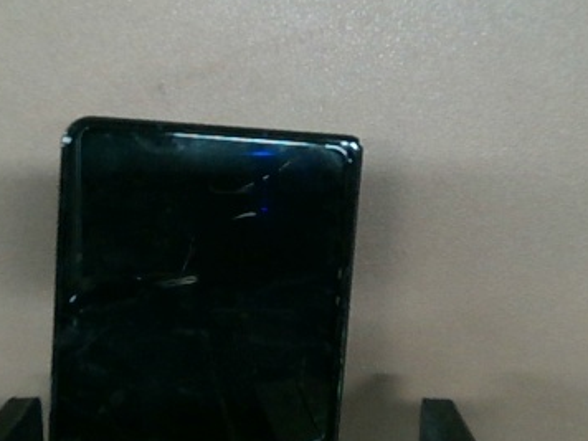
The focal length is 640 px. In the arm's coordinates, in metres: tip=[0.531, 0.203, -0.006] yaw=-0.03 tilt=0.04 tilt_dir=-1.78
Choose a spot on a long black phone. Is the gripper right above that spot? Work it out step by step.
Long black phone: at (203, 329)
Spot straight below the gripper: (232, 414)
Gap right in the image ~ -0.005 m
Gap up in the image ~ 0.028 m
Image right, in the arm's axes = (cos(yaw), sin(yaw)) = (cos(-0.03), sin(-0.03)) = (1.000, -0.030)
Image up, in the arm's axes = (-sin(yaw), cos(yaw)) = (0.030, 1.000)
Move = gap right * image right + gap up * image up = -0.005 * (1.000, -0.030) + 0.028 * (0.030, 1.000) = (-0.004, 0.028) m
Target = tip + move = (0.531, 0.203) + (-0.004, 0.028) = (0.527, 0.231) m
Distance to move = sqrt((-0.004)**2 + 0.028**2) = 0.028 m
Lined up (within 0.02 m)? 0.028 >= 0.02, so no
